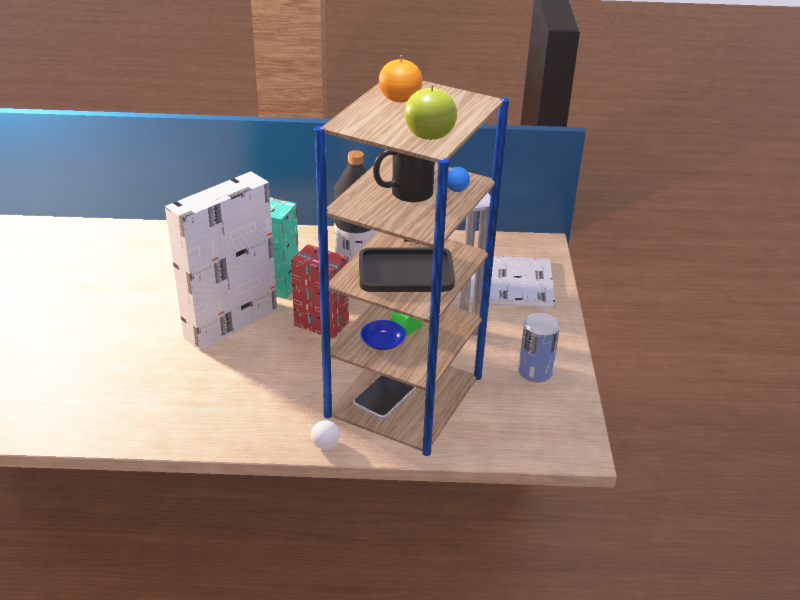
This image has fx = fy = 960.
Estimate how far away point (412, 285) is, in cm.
155.4
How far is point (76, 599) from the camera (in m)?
2.36
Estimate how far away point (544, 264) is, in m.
2.12
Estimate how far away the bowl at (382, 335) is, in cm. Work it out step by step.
True size ≈ 7.8 cm
Opposite edges: (360, 335), (405, 335)
Size in pixels = 405 - 360 = 45 px
Distance from the camera = focal length · true size / size in pixels = 960 · 7.8 / 45 = 166.4 cm
